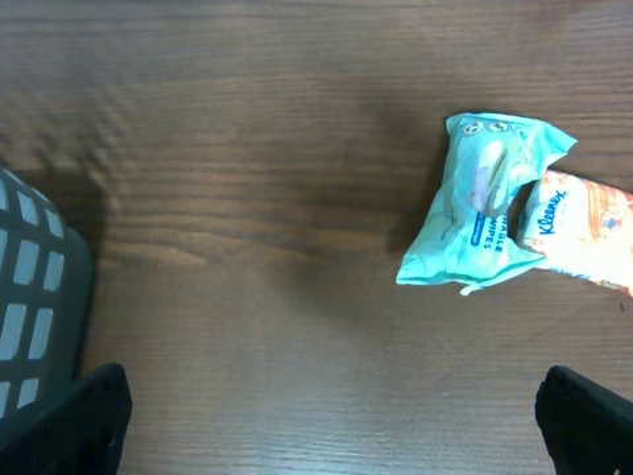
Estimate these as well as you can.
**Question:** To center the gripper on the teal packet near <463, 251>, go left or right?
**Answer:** right

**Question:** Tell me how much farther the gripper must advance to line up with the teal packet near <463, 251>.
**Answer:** about 12.9 centimeters

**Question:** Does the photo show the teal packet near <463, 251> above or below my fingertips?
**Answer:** above

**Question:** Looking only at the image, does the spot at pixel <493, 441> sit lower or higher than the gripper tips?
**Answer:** lower

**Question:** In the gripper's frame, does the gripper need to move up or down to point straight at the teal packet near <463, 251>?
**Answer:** down

